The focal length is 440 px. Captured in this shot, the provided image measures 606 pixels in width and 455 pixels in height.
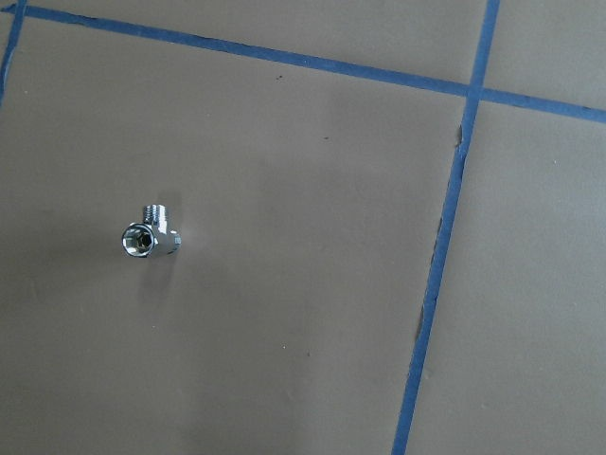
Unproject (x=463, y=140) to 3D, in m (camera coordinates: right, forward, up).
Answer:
(0.129, 0.355, 0.069)

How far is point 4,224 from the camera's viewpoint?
1.246 feet

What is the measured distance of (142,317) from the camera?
36.7 cm

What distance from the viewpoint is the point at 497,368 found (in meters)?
0.345

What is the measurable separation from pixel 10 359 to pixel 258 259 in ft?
0.758

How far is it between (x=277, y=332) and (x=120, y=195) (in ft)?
0.579

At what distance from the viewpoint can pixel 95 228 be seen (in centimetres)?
37.4

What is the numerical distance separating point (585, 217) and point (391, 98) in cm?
18.1

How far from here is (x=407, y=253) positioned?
0.354 meters

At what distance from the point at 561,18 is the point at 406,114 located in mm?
147

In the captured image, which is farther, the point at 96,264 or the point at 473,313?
the point at 96,264

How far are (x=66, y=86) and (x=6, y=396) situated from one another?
0.272m

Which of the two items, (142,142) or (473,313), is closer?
(473,313)

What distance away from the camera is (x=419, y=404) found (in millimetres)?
348

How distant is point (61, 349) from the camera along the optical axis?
37.1 centimetres

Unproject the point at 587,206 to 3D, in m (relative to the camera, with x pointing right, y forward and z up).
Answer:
(0.224, 0.346, 0.016)

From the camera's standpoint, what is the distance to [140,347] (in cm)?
36.6

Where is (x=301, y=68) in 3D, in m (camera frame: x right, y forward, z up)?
(-0.002, 0.367, 0.132)

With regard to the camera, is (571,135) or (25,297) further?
(25,297)

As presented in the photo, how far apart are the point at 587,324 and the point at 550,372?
0.047 m

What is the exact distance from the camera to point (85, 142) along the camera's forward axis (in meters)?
0.378
